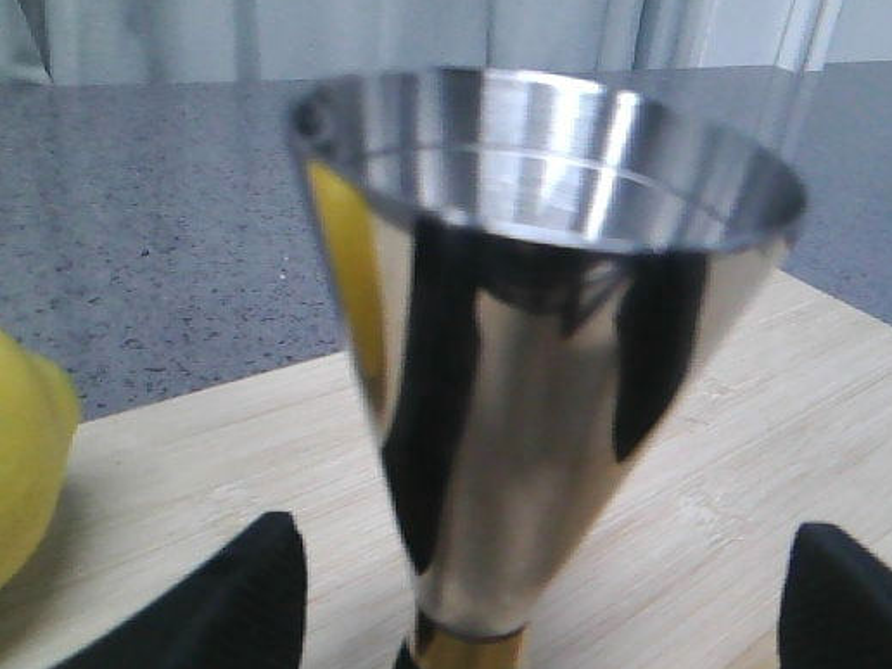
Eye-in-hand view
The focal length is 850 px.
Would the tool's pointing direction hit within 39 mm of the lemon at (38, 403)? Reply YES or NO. NO.
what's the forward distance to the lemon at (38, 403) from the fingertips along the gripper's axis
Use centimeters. 3.2 cm.
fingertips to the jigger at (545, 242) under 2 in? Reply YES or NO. NO.
